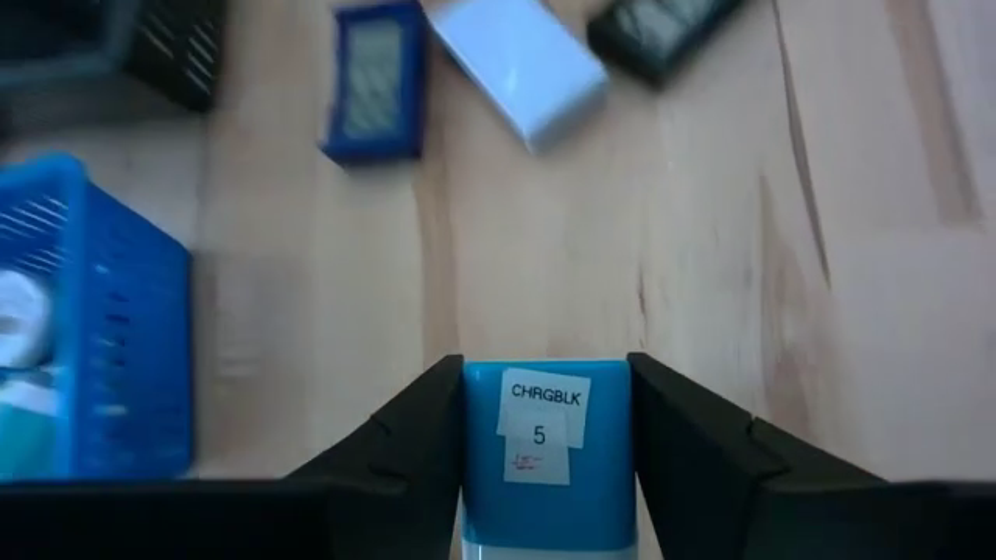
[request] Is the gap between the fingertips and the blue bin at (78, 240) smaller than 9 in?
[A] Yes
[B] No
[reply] [A] Yes
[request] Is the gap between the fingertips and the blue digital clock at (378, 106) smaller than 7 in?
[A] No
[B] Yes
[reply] [B] Yes
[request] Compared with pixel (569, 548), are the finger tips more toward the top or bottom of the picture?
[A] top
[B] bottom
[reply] [A] top
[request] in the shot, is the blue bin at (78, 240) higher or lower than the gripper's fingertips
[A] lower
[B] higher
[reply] [B] higher
